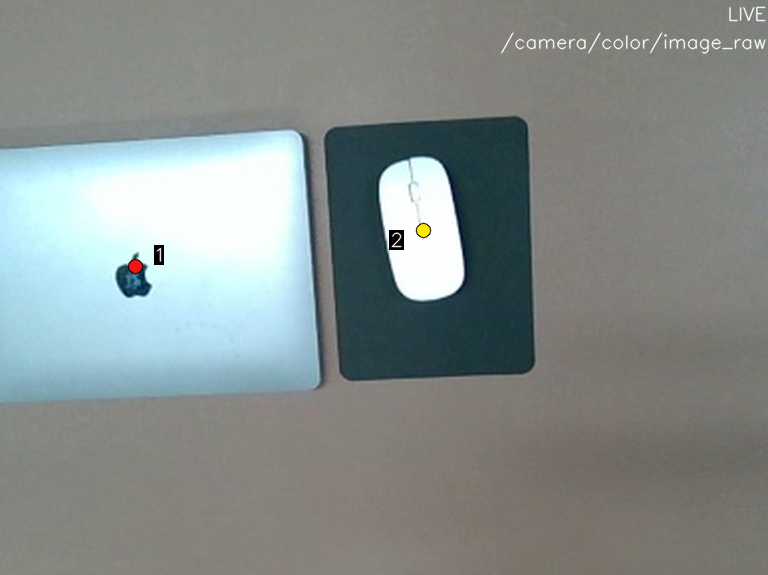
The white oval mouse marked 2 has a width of 5.8 centimeters.
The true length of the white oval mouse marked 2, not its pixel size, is 11.3 centimeters.
